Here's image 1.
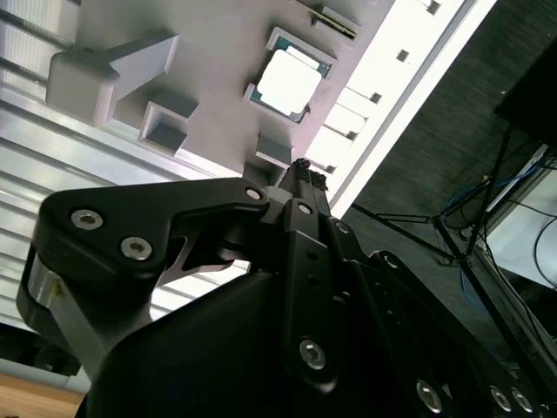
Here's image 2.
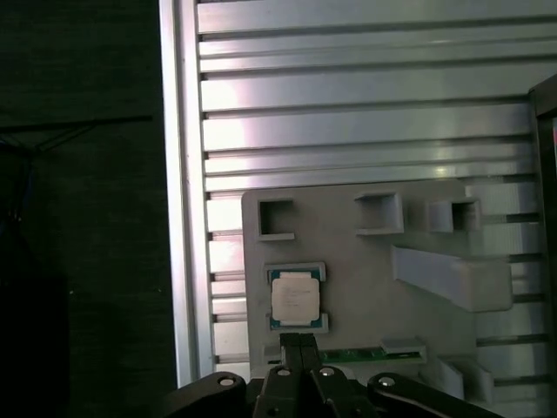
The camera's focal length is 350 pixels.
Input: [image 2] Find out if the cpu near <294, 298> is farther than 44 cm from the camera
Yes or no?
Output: No
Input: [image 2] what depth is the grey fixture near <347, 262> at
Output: About 33.1 cm
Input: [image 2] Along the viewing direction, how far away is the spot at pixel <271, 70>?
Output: About 34.5 cm
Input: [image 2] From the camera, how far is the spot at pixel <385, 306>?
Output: About 33.0 cm
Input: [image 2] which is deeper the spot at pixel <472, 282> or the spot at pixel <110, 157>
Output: The spot at pixel <110, 157>
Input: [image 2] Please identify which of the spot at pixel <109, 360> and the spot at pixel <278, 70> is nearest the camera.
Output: The spot at pixel <278, 70>
